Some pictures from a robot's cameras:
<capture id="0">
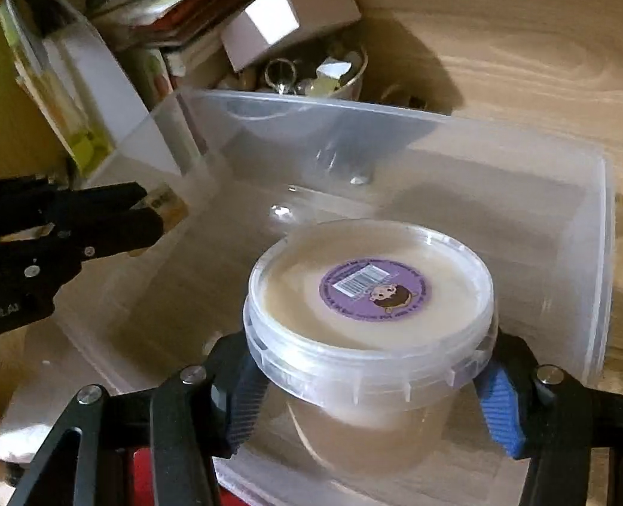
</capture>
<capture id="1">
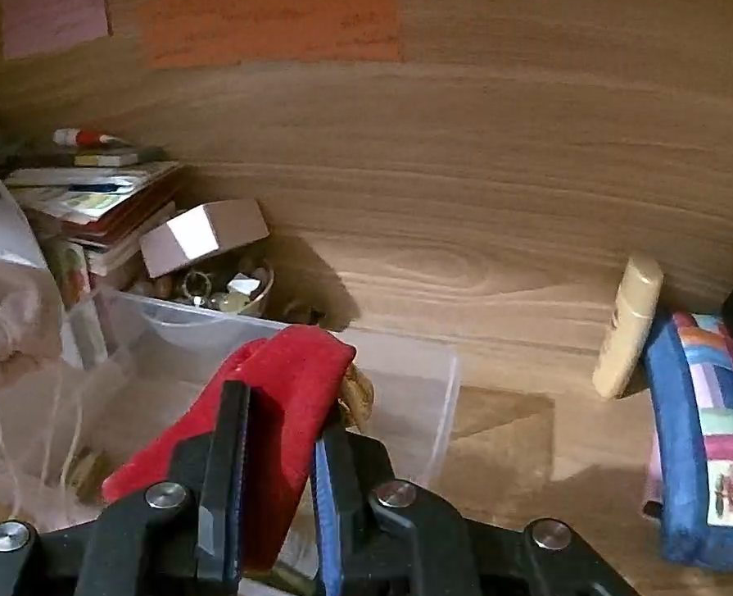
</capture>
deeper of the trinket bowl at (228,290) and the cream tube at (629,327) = trinket bowl
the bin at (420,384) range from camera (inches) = 11.5
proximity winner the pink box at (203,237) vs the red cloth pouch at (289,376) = red cloth pouch
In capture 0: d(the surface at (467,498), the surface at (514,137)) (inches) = 6.0
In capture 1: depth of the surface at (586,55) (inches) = 10.5
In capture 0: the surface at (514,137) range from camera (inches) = 5.0
